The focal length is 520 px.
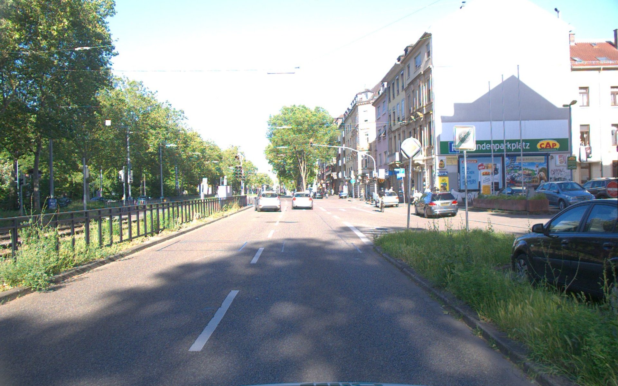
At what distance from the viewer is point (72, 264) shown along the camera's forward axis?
955 cm

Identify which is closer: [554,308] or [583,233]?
[554,308]

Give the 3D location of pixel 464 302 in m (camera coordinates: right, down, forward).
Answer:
(1.89, 1.35, 6.53)

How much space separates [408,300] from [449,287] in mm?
659

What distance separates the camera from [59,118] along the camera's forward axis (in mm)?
43082

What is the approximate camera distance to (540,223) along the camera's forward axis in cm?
805

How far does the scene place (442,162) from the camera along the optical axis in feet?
143

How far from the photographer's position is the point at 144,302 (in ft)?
22.7

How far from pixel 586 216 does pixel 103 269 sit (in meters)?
8.29

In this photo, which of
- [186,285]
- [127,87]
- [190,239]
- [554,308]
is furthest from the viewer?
[127,87]

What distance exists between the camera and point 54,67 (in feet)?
118

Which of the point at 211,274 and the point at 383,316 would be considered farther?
the point at 211,274

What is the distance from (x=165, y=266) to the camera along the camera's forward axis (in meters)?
10.4

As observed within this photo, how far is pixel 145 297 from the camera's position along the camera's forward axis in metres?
7.30

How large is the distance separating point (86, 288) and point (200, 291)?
6.00 feet

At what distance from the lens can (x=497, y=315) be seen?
5683 millimetres

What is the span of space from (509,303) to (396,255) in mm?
5798

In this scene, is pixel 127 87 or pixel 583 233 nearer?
pixel 583 233

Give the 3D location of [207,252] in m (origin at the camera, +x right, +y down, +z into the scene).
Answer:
(-2.58, 1.45, 12.61)

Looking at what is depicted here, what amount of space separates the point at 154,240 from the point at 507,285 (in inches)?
418

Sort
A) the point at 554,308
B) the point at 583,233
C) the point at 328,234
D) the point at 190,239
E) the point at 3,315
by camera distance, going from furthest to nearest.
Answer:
the point at 328,234 > the point at 190,239 > the point at 583,233 > the point at 3,315 > the point at 554,308

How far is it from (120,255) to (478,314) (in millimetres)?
8188

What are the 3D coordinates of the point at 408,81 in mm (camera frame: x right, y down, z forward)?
(9617, -10483, 52811)
